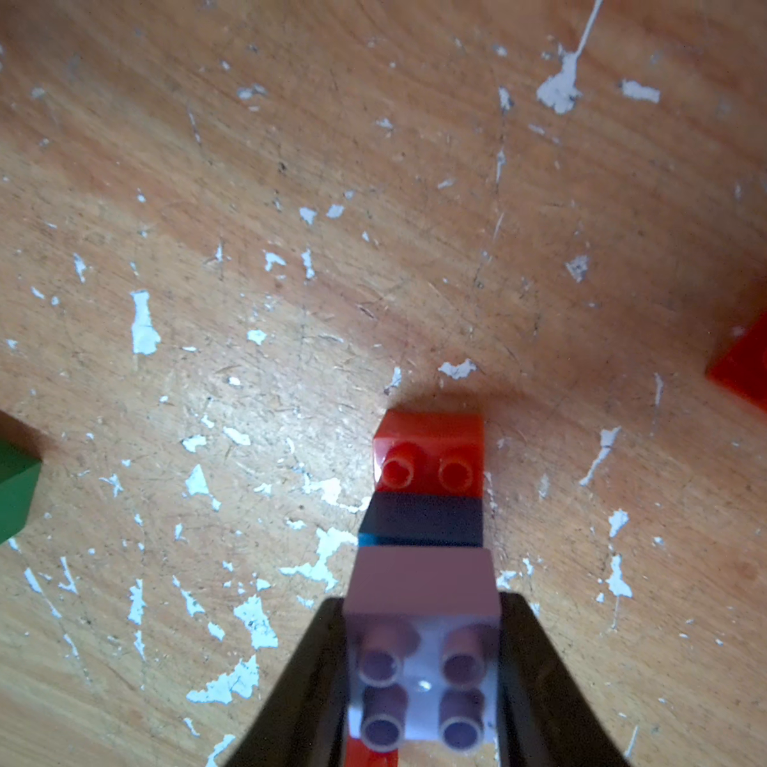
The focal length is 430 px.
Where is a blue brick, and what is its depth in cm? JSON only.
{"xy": [420, 521], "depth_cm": 11.0}
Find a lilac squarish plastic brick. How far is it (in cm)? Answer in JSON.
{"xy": [424, 584], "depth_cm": 9.1}
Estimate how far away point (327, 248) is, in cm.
12.8
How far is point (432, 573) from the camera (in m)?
0.093
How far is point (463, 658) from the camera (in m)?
0.085
